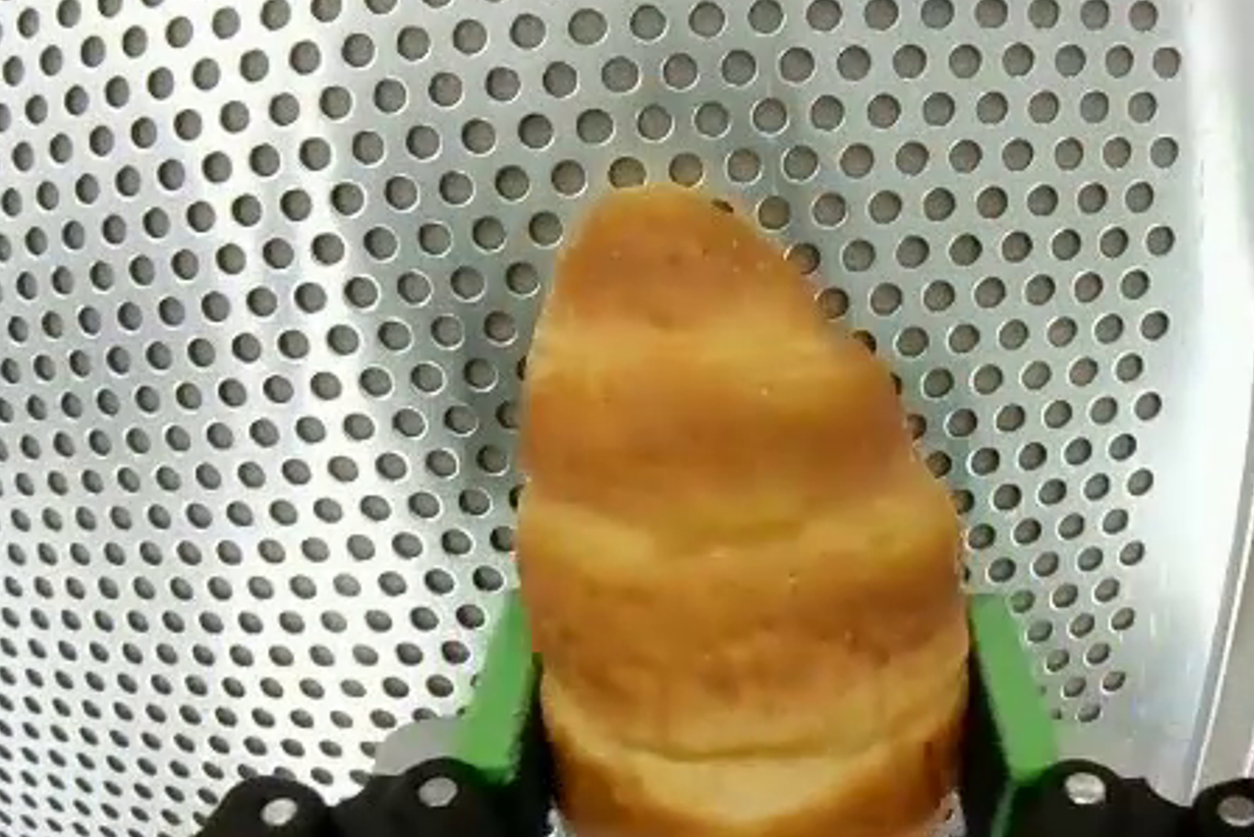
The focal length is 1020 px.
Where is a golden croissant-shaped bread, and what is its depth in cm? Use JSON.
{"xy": [740, 541], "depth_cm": 10.8}
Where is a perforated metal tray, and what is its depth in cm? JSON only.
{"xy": [267, 37], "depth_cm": 12.8}
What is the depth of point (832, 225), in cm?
14.4
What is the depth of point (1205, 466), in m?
0.163
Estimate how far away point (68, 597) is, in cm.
15.3
